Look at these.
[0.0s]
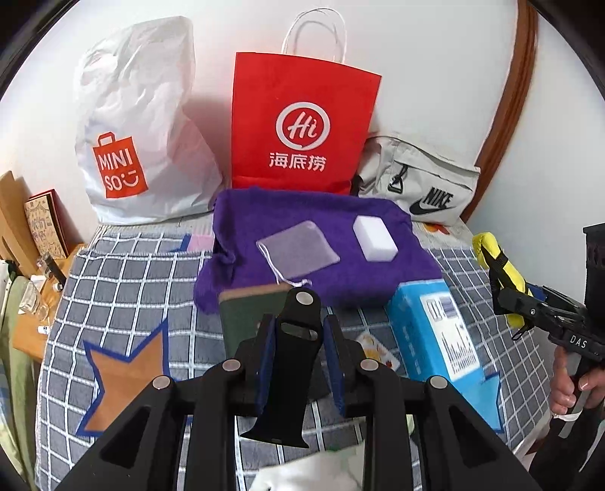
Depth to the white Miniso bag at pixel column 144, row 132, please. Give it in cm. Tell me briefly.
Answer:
About 20.6 centimetres from the camera.
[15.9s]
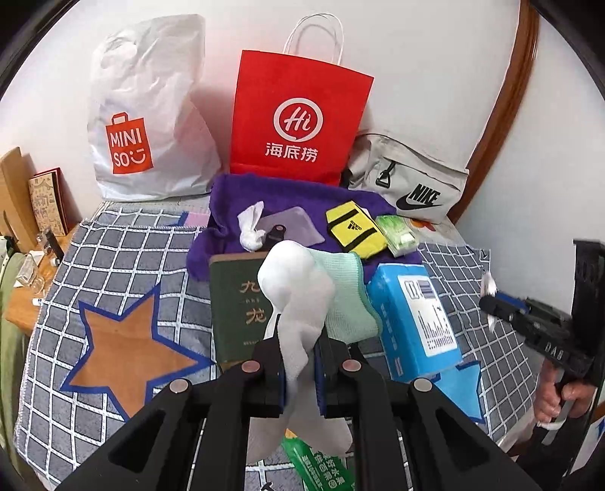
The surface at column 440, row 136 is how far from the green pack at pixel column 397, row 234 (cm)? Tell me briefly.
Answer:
Around 42.3 centimetres, point to point.
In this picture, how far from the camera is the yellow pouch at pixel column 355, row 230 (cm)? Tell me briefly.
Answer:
35.7 centimetres or so.
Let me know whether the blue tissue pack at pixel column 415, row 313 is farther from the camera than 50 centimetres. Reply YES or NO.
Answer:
NO
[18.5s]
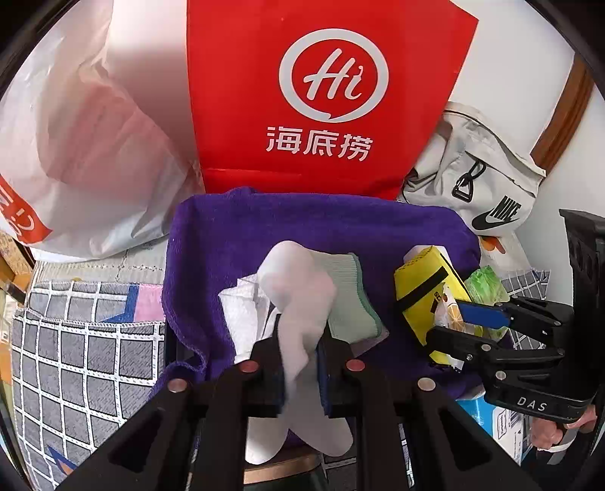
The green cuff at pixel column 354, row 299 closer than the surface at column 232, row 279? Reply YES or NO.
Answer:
YES
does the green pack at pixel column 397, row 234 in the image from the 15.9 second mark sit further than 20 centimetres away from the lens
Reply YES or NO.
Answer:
YES
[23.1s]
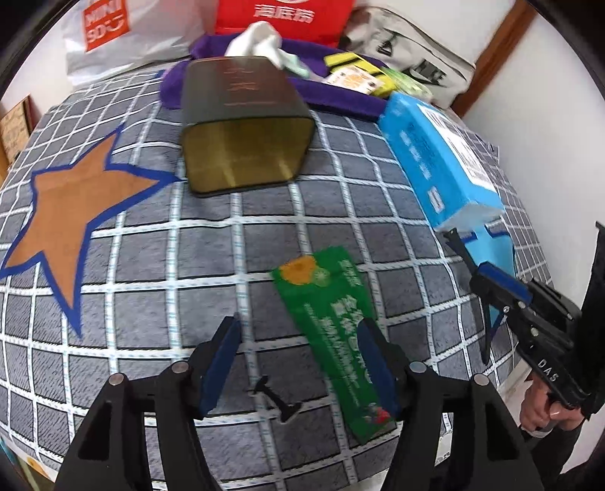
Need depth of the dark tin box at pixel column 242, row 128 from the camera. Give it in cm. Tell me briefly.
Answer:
Approximately 10.7 centimetres.
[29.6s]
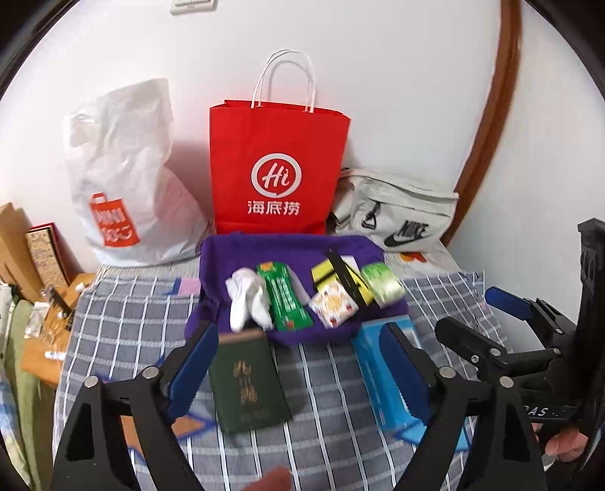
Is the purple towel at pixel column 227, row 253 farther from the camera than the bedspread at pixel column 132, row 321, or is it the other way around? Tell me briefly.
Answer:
Probably the purple towel.
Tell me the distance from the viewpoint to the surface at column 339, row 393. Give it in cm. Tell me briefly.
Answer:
28.8 centimetres or so.
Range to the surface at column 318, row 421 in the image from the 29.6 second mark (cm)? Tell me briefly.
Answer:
Looks like 25.5 centimetres.
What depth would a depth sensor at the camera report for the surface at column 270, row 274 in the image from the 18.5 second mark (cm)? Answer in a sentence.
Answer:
The depth is 13.0 centimetres.
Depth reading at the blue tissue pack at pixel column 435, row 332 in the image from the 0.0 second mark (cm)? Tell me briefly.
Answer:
Looks like 22.9 centimetres.
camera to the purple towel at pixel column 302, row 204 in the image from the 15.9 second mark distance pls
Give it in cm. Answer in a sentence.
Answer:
It's about 43.5 centimetres away.
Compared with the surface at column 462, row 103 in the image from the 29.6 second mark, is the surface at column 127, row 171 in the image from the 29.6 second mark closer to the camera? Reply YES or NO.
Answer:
YES
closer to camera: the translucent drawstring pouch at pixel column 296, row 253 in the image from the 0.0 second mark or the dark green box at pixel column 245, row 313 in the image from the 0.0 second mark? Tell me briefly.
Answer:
The dark green box, it seems.
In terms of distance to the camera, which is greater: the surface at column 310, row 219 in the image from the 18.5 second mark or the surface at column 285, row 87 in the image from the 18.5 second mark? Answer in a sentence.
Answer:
The surface at column 310, row 219 in the image from the 18.5 second mark is the more distant one.
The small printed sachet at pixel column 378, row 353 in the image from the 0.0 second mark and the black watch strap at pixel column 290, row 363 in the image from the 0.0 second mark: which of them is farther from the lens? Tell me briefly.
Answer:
Farther: the small printed sachet
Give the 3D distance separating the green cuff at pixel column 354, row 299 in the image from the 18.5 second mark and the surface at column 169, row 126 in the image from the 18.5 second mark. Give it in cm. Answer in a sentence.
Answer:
It comes to 23.9 centimetres.
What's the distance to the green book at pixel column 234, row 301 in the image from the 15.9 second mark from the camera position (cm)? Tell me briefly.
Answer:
21.0 centimetres.
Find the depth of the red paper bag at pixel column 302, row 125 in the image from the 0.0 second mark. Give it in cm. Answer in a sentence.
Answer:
It's about 32.1 centimetres away.
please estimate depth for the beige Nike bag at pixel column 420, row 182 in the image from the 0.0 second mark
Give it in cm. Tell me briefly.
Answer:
41.2 centimetres, roughly.
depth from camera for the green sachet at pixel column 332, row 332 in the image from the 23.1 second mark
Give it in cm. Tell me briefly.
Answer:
13.0 centimetres from the camera.
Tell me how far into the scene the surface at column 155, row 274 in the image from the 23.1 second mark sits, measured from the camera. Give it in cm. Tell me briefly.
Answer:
About 11.8 centimetres.
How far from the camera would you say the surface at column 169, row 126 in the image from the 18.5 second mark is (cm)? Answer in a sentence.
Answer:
It's roughly 18.1 centimetres from the lens.
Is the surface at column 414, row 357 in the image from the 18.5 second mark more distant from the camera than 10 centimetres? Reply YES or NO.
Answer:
YES
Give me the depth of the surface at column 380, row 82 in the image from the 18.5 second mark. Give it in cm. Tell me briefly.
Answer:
About 13.5 centimetres from the camera.
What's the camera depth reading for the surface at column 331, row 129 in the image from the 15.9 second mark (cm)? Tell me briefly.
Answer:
Estimated at 36.7 centimetres.
